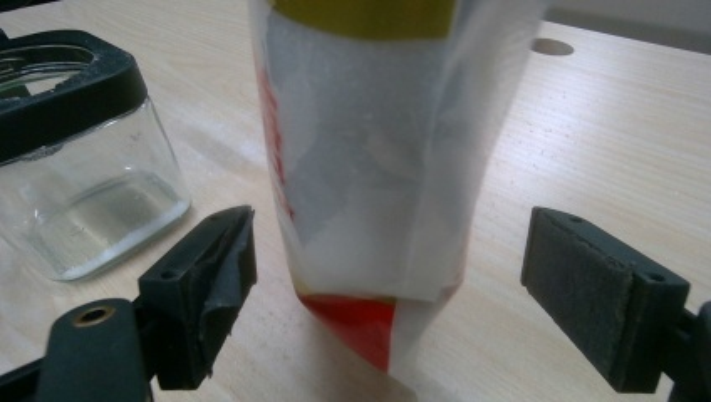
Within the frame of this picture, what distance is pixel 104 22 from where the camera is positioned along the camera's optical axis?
0.420 m

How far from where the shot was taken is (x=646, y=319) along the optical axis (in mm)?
62

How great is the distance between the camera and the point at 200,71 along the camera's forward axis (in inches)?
12.86

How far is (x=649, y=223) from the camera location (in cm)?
18.5

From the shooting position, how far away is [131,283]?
0.166 m

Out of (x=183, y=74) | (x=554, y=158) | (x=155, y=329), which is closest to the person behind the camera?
(x=155, y=329)

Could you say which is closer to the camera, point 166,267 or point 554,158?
point 166,267

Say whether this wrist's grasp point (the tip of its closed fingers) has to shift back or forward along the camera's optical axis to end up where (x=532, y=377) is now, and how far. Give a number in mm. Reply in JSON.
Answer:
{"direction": "forward", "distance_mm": 21}

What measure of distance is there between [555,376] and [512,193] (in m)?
0.099

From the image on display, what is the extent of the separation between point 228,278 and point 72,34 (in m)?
0.157

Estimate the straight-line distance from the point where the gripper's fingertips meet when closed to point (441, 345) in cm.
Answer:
6.4

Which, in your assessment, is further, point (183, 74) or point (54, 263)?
point (183, 74)

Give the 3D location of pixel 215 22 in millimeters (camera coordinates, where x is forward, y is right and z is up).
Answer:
(412, -158, 203)

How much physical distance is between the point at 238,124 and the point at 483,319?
203 mm

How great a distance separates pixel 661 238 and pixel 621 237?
0.019 m

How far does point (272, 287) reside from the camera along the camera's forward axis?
163mm

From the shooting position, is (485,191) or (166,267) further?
(485,191)

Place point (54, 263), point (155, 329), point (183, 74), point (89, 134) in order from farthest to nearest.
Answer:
point (183, 74), point (54, 263), point (89, 134), point (155, 329)

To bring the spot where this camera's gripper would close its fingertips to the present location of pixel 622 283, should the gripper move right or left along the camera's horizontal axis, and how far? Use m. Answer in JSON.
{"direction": "right", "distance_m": 0.040}

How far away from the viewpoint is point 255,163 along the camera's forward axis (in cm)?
22.8

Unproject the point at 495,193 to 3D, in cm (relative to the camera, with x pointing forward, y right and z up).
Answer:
(20.3, 7.8, 0.4)

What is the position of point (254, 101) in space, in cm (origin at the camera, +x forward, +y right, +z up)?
(28.5, -7.9, 7.8)

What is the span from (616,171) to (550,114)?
0.213 feet

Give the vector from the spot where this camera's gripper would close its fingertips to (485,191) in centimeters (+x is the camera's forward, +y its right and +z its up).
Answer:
(9.2, 6.5, 1.2)

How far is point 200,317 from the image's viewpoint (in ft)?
0.227

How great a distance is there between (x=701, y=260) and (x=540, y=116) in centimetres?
13.0

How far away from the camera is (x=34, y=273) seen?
173mm
